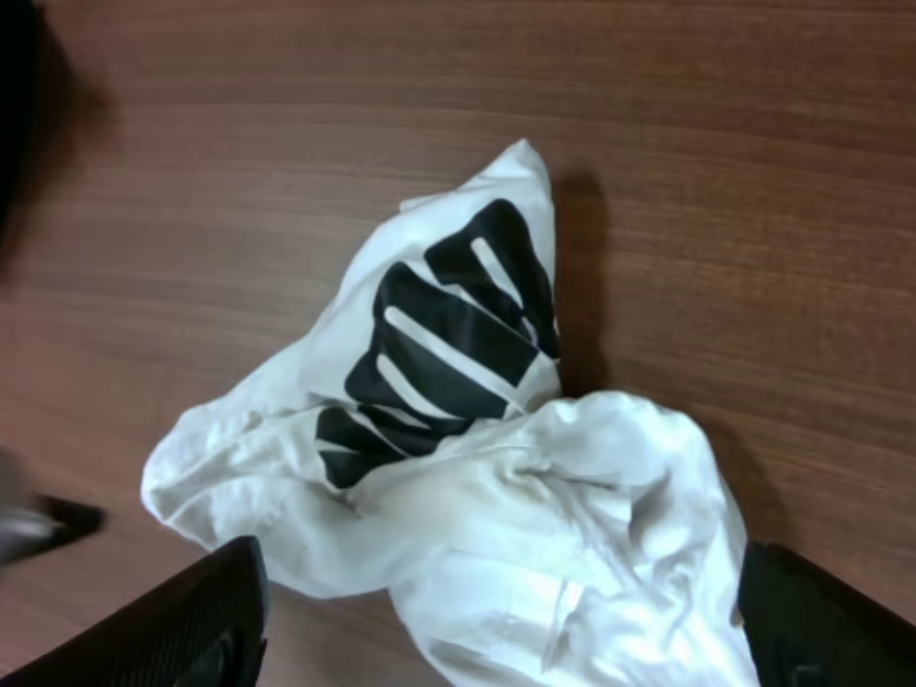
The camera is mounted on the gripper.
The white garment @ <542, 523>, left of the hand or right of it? right
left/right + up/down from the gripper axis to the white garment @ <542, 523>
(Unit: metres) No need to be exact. right 0.01, down 0.12
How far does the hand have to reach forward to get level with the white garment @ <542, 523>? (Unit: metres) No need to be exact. 0.14
